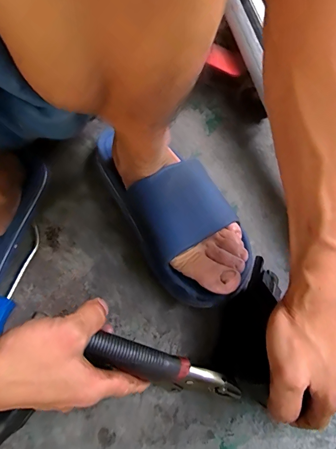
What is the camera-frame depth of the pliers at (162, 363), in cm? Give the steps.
Edge pixels: (88, 345), (241, 394)
Real size across the view ≈ 15.3 cm
Apparent size = √((241 - 88)² + (394 - 345)²) = 161 px
Focal length ≈ 360 px
Distance from the camera = focal length · real size / apparent size = 360 · 15.3 / 161 = 34.2 cm
